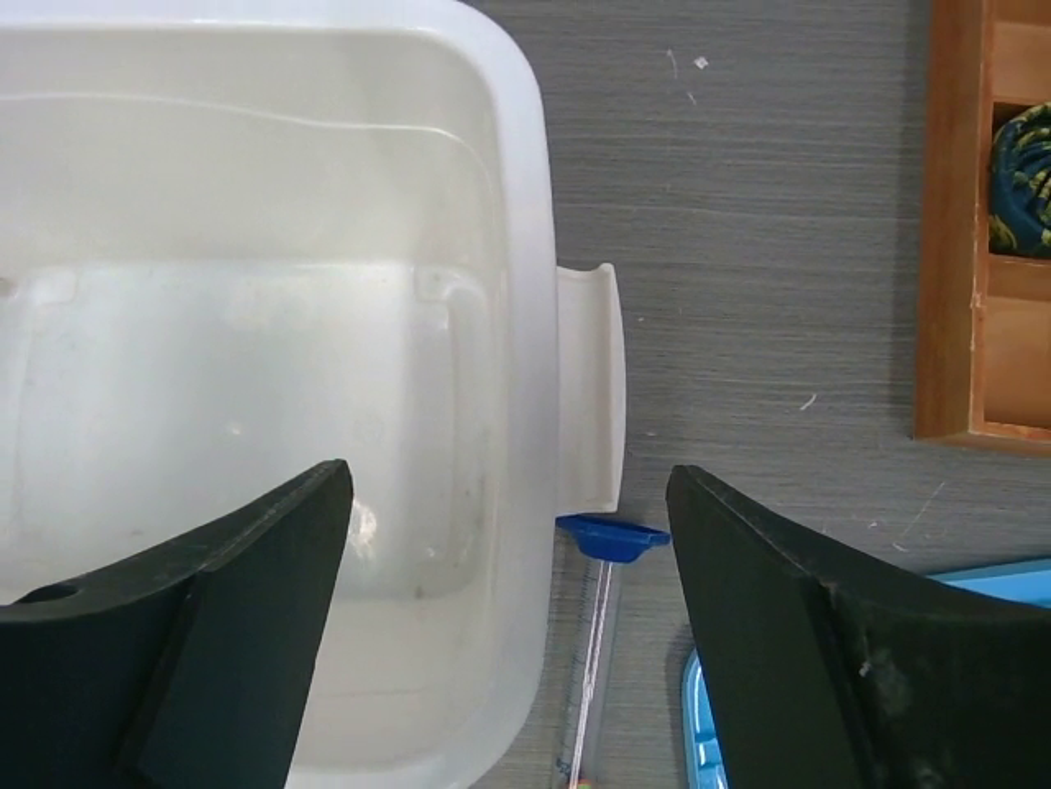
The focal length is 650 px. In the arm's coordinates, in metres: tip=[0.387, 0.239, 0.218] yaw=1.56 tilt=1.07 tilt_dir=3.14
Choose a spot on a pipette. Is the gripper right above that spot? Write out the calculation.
Pipette: pixel (611, 543)
Going straight down, the gripper lands at: (510, 485)
Gap right in the picture ≈ 0.042 m
Gap up in the picture ≈ -0.018 m
Picture right, in the arm's axes = (cos(yaw), sin(yaw)) = (cos(1.56), sin(1.56)) = (0.011, 1.000)
Picture up, in the arm's axes = (-sin(yaw), cos(yaw)) = (-1.000, 0.011)
Move = gap right × picture right + gap up × picture up = 0.042 × (0.011, 1.000) + (-0.018) × (-1.000, 0.011) = (0.018, 0.042) m
Target = tip + move = (0.387, 0.239) + (0.018, 0.042) = (0.405, 0.281) m
Length of the move = √(0.018² + 0.042²) = 0.046 m
Lined up (within 0.02 m)? 0.046 ≥ 0.02, so no
